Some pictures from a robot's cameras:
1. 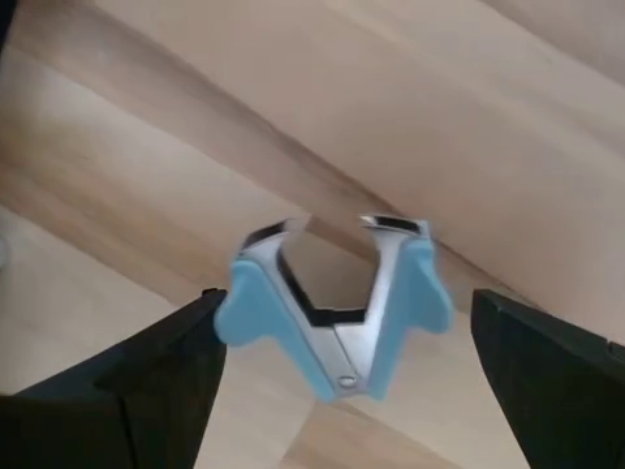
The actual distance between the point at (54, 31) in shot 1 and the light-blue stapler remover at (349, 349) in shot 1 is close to 4.5 in.
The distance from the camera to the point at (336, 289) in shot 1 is 4.8 in.
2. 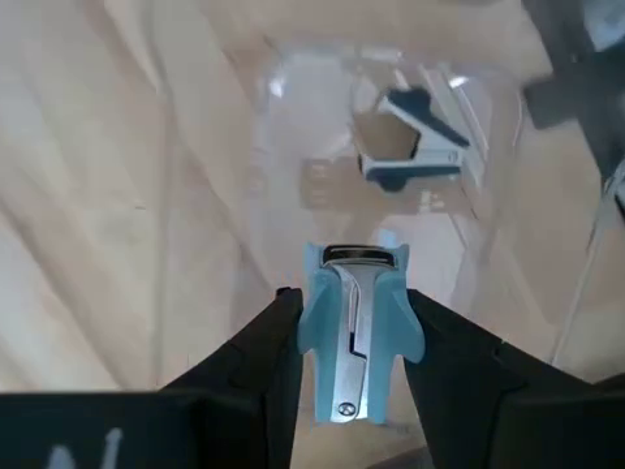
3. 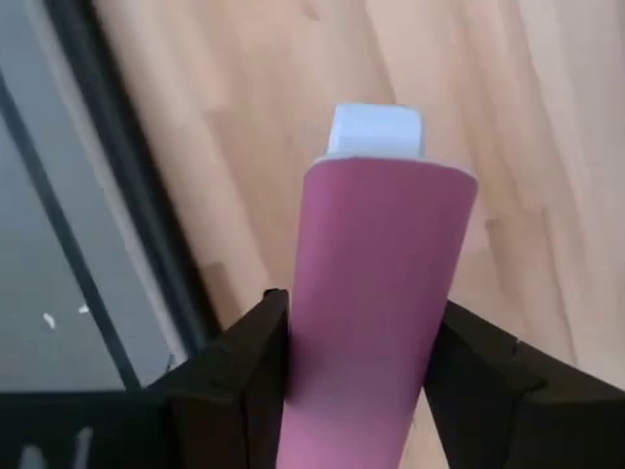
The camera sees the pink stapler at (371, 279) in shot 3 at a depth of 2.9 in.
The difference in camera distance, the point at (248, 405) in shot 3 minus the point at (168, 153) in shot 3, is -6.3 in.
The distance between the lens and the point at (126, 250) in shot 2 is 10.8 in.
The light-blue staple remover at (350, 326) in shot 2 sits 4.1 in from the camera.
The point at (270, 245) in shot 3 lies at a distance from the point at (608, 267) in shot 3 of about 6.1 in.
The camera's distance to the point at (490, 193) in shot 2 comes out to 9.2 in.
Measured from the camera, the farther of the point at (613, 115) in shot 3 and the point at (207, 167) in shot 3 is the point at (207, 167) in shot 3.
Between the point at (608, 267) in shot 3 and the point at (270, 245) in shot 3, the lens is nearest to the point at (608, 267) in shot 3.
